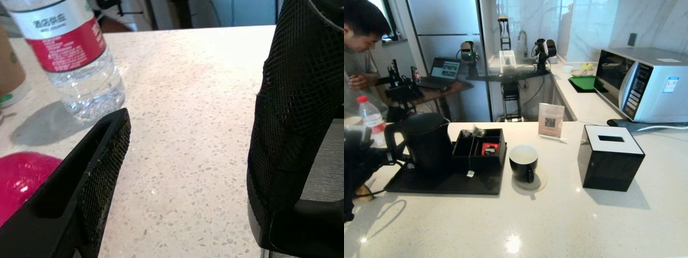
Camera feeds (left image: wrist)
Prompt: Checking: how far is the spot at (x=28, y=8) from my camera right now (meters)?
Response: Roughly 0.267m.

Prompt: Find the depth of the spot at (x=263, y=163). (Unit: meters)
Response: Roughly 0.106m.

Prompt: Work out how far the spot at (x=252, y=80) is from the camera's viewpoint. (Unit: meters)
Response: Roughly 0.341m.

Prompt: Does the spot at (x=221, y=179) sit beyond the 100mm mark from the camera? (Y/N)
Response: Y.

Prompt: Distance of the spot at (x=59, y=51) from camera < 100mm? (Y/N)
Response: N.

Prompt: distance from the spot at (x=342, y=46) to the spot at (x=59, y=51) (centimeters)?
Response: Roughly 26.6cm.

